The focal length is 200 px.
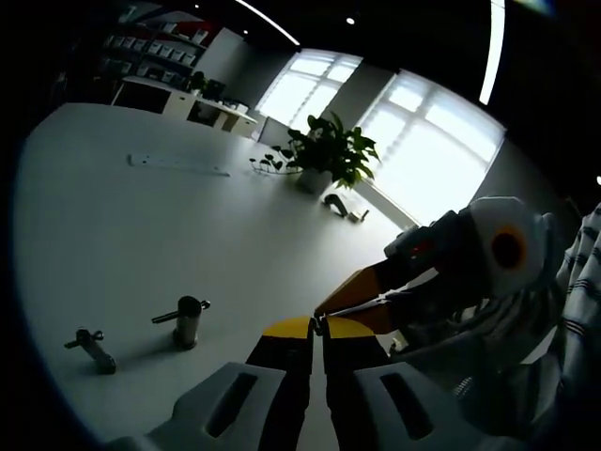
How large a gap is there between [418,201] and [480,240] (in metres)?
2.360

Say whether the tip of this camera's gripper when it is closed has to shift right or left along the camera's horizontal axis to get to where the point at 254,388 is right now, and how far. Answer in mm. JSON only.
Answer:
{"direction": "left", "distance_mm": 23}

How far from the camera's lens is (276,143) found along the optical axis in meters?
1.617

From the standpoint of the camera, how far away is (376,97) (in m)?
2.243

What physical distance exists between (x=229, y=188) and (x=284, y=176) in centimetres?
41.5

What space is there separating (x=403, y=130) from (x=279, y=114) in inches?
90.74

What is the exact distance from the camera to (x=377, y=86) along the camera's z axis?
221.7 centimetres

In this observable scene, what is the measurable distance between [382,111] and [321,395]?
2.924 metres

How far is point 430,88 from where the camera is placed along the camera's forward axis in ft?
6.136

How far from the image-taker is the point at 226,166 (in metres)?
0.555

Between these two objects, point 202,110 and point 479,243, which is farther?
point 202,110

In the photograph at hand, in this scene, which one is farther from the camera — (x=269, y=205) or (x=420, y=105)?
(x=420, y=105)

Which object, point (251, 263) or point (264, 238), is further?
point (264, 238)

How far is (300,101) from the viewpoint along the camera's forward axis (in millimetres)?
3041

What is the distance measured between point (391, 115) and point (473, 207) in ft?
9.044

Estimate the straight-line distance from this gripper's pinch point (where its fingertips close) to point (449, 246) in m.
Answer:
0.108

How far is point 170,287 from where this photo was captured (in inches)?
7.01

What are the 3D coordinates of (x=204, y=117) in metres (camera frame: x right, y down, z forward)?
(-2.216, -2.244, 3.090)

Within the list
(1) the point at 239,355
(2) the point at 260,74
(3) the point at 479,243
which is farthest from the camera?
(2) the point at 260,74

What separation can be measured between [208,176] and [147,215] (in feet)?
0.798

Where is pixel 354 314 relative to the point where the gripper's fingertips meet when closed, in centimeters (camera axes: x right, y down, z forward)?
(2.2, -0.4, 0.3)

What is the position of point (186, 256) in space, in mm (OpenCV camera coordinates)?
(-173, 37, 227)

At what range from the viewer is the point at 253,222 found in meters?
0.403

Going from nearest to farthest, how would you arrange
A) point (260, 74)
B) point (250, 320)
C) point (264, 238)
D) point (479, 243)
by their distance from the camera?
point (479, 243) < point (250, 320) < point (264, 238) < point (260, 74)

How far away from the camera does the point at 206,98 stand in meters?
2.499

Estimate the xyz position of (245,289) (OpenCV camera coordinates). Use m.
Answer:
(-0.094, 0.081, 0.251)

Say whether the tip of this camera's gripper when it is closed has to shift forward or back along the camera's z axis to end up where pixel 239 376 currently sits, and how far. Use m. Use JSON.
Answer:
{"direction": "back", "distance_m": 0.063}
